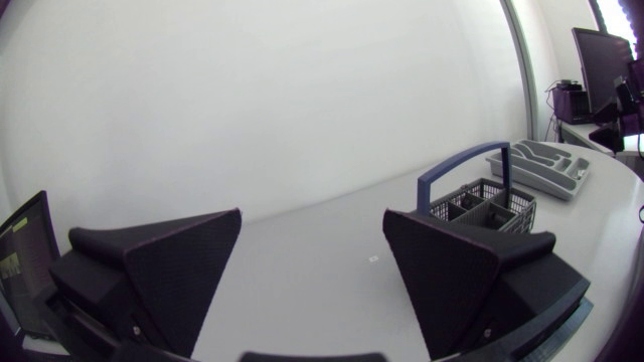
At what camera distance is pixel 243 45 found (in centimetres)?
67.3

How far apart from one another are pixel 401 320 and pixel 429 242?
0.31 meters

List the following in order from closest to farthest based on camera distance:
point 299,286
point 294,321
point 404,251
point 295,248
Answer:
point 404,251 → point 294,321 → point 299,286 → point 295,248

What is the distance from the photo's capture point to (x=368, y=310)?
0.31 meters

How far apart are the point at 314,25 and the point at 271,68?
22.2 centimetres

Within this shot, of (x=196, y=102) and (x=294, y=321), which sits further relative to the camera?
(x=196, y=102)

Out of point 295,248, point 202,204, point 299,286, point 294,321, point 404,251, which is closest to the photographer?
point 404,251

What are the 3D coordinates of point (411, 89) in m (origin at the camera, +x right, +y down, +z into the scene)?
(0.381, -0.287, 0.793)

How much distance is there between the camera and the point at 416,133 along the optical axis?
82.9cm

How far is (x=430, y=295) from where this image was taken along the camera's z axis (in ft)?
0.20

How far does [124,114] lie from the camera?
0.64 m

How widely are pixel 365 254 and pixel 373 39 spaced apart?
721 mm

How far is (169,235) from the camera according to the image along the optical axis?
0.175ft

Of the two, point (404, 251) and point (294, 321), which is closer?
point (404, 251)

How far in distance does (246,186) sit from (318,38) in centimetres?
57.4

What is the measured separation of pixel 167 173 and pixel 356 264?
0.70 m

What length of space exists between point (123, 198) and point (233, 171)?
0.53 m

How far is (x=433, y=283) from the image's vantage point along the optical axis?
2.39 inches

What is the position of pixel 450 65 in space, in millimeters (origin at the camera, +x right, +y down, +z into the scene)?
(602, -429, 799)

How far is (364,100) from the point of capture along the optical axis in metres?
0.77

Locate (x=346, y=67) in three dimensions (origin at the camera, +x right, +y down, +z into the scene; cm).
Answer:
(11.9, -33.6, 74.1)

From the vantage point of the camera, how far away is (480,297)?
1.53 inches

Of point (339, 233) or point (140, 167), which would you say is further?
point (140, 167)
